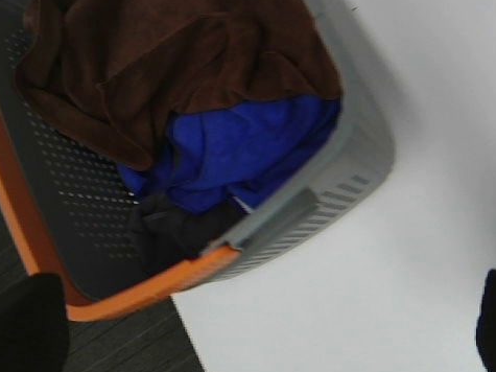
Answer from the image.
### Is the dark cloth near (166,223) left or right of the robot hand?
It's left for the dark cloth near (166,223).

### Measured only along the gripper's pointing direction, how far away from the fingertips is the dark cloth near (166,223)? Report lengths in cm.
It's 31.2 centimetres.

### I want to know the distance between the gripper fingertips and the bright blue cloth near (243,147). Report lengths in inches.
That's about 12.4 inches.

